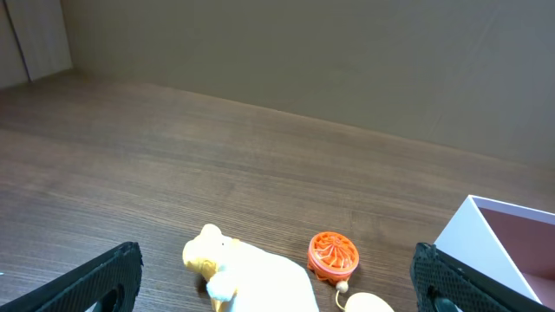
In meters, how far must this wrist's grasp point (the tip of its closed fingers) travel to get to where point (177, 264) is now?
0.21

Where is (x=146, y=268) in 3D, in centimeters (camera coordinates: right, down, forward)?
(-12.5, 10.6, 26.5)

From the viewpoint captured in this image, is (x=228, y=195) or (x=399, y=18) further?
(x=399, y=18)

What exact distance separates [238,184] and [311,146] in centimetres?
18.1

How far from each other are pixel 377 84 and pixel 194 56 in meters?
0.39

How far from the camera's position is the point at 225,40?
0.57 meters

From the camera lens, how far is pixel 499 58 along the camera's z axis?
51.3cm

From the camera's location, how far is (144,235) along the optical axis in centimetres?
29.6

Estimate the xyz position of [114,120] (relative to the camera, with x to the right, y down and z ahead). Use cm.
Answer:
(-28.3, -6.1, 48.1)

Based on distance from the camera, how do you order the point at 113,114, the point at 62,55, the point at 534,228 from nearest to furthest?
the point at 534,228 < the point at 113,114 < the point at 62,55

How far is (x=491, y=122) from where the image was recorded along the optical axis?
1.891 feet

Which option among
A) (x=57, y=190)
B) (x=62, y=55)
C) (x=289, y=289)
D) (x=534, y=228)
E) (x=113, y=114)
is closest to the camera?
(x=289, y=289)

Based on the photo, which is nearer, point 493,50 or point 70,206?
point 70,206

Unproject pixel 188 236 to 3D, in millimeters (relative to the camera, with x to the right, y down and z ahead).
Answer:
(-98, 87, 305)

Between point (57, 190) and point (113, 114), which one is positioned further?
point (113, 114)

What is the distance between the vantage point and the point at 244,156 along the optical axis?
45.5 cm

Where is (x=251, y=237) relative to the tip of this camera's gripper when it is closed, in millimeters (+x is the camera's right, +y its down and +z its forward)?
(-29, 57, 223)

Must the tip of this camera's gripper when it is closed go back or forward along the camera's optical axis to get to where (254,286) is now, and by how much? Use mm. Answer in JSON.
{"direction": "forward", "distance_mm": 100}

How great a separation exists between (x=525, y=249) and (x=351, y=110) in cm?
37.6

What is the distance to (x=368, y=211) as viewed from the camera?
0.39 m

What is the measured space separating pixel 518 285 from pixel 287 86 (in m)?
0.49

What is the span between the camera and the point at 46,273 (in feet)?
0.80

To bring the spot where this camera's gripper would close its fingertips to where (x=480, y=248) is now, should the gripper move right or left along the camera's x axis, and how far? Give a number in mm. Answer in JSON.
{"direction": "right", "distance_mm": 188}

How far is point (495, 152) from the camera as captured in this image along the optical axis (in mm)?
610

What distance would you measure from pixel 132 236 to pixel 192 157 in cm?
16.2

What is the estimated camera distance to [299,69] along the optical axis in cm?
57.7

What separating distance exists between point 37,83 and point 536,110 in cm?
98.9
